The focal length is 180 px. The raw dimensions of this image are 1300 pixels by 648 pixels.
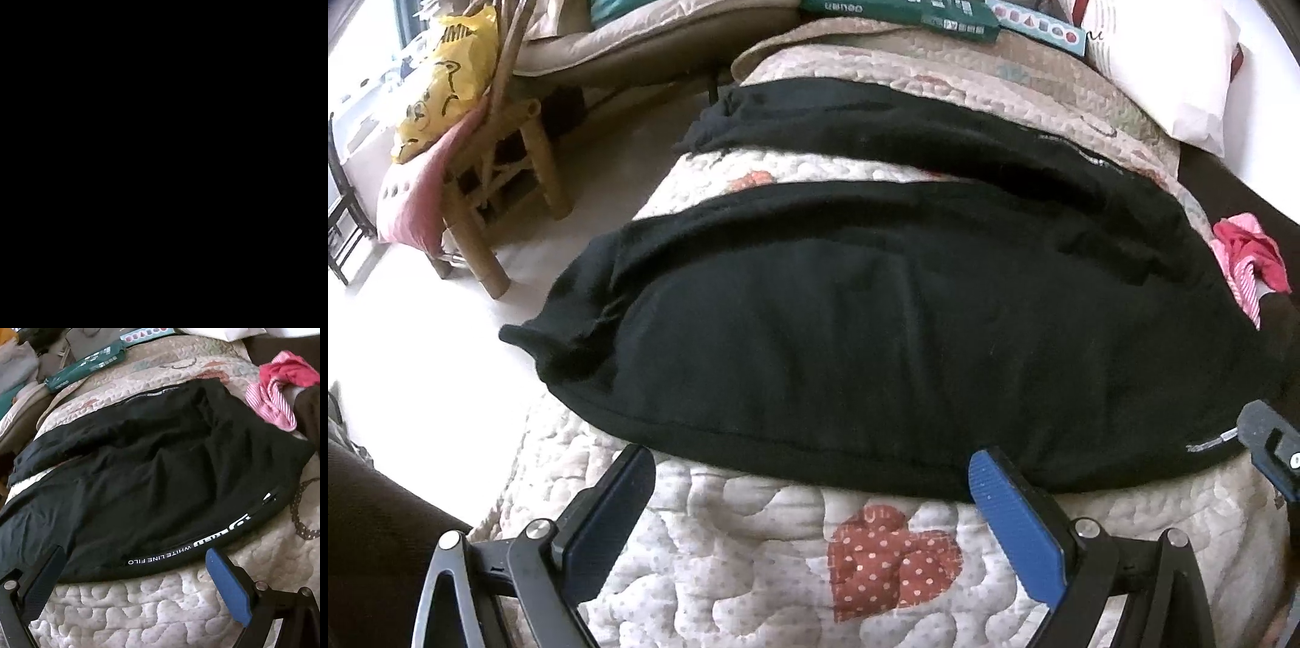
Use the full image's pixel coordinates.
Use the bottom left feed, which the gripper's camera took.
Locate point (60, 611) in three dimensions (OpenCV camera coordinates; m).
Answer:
(-0.095, 0.123, 0.129)

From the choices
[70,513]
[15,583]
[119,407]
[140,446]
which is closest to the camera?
[15,583]

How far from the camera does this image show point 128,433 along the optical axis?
24.9 cm

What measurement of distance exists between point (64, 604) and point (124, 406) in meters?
0.35

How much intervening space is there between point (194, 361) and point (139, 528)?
492mm

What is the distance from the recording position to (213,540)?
135 mm

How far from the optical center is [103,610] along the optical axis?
0.414 feet

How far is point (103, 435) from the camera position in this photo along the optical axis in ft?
0.81

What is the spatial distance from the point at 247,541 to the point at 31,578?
150 millimetres

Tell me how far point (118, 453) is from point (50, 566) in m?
0.19

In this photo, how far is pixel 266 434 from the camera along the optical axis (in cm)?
17.1

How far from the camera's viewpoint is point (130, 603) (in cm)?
12.7

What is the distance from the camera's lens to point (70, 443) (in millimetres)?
257

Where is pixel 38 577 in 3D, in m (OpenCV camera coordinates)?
(-0.057, 0.044, 0.066)

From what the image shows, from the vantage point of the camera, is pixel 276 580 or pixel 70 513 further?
pixel 70 513

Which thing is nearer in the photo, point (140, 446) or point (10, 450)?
point (140, 446)

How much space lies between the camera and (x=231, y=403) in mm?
228
